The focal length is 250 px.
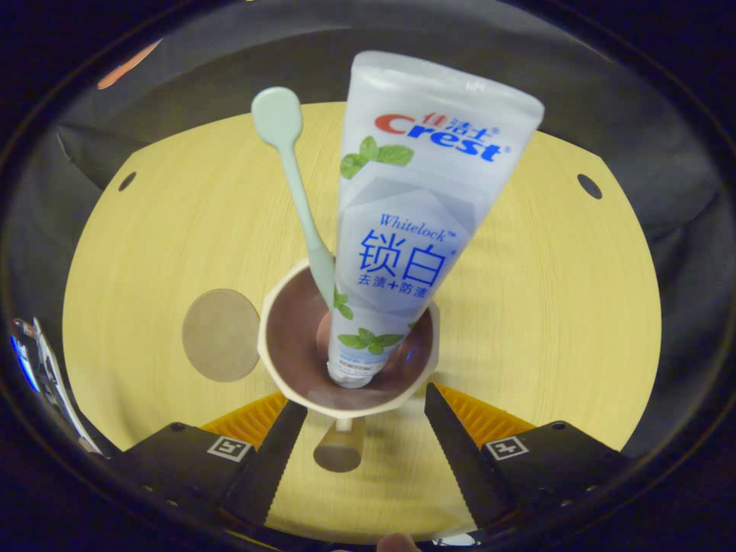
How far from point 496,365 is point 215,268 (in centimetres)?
26.8

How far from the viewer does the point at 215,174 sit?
250 mm

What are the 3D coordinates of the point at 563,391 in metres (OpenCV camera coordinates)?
(0.189, 0.118, 0.162)

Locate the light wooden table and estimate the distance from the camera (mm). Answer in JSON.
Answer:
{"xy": [550, 306], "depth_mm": 191}

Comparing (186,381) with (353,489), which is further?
(186,381)

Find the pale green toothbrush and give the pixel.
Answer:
(295, 184)

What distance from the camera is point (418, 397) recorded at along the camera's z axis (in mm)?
172

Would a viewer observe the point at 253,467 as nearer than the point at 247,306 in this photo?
Yes

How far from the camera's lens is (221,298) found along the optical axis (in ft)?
0.650

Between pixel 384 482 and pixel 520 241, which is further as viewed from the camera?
pixel 520 241

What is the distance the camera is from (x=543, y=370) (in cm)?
17.2

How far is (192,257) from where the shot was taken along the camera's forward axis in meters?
0.213

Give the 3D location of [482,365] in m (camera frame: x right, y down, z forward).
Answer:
(0.094, 0.079, 0.177)

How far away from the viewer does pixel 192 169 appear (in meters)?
0.255

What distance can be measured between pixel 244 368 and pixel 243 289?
77 mm

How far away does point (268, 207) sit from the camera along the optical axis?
23.0cm

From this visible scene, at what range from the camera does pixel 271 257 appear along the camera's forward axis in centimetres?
21.1

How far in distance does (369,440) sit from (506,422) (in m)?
0.123

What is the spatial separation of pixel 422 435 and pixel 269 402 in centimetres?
12.6

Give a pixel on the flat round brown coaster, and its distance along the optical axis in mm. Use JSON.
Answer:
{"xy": [220, 334], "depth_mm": 187}
